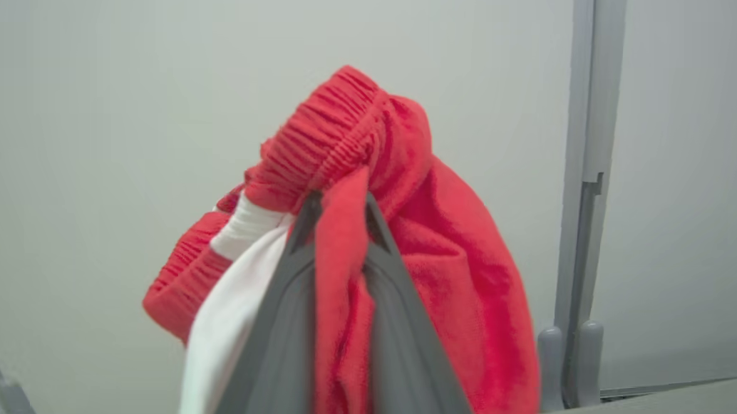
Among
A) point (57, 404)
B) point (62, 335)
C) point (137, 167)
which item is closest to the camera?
point (137, 167)

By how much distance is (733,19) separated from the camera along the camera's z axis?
1.478 feet

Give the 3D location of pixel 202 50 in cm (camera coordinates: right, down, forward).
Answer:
(-21.3, -20.2, 42.5)

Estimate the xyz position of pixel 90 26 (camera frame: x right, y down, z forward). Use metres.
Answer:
(-0.356, -0.231, 0.405)

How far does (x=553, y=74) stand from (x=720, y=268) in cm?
45.8

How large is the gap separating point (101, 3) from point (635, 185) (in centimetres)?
77.9

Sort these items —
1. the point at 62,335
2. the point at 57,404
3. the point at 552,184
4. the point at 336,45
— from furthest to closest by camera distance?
1. the point at 57,404
2. the point at 62,335
3. the point at 552,184
4. the point at 336,45

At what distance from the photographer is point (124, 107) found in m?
0.443

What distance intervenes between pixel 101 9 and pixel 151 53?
80mm

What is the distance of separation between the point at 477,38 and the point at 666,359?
0.669 m

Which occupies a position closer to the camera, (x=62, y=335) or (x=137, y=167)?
(x=137, y=167)

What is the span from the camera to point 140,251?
519 millimetres

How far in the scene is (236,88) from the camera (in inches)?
17.49

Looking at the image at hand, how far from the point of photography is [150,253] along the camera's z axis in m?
0.521

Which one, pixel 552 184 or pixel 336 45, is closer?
pixel 336 45

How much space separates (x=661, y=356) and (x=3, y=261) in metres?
1.126

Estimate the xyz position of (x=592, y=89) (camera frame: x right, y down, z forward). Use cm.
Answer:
(30.9, -16.2, 48.0)

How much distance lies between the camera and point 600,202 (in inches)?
21.26

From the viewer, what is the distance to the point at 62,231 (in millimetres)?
500

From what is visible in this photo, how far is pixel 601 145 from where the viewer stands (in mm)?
508

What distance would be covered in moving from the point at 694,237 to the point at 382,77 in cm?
55.7

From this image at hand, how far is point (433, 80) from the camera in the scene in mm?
456

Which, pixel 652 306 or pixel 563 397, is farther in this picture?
pixel 563 397
